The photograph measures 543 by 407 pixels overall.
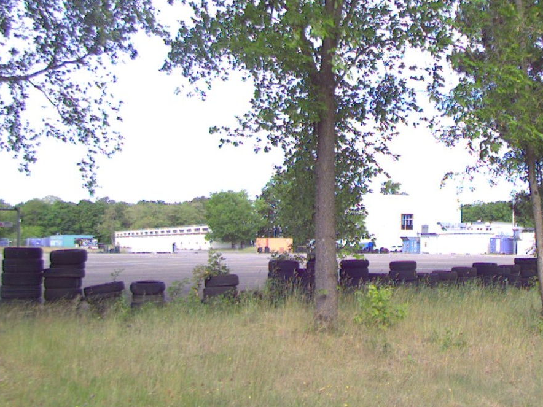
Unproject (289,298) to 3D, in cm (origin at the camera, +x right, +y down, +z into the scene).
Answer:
(31, 150, 990)

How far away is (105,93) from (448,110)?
481 cm

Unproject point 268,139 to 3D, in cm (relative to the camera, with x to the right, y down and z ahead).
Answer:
(-1, -83, 826)

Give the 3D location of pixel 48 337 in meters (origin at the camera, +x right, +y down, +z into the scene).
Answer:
(-2.31, 1.36, 6.57)

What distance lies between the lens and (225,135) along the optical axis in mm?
8266

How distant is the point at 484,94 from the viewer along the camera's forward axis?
6.68 m

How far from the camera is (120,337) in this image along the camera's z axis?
275 inches

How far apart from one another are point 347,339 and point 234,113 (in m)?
3.07

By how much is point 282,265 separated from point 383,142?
11.8ft

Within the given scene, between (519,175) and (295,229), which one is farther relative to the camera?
(295,229)

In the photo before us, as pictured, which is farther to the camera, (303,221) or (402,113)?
(303,221)

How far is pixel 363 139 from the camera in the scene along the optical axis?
9129mm

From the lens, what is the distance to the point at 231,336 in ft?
23.9

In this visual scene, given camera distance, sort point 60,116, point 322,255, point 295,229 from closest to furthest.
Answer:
point 322,255 < point 60,116 < point 295,229

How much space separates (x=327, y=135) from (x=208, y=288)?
4.30 metres

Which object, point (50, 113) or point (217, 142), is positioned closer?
point (217, 142)

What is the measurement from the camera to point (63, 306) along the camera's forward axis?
9.13 meters

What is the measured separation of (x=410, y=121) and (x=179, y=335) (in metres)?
4.44

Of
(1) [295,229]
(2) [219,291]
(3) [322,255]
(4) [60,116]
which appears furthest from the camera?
(1) [295,229]

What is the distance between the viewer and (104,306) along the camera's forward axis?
32.4ft

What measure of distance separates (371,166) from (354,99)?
1.42 metres

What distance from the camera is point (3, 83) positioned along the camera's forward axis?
915 cm

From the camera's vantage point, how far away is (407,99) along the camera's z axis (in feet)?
27.8
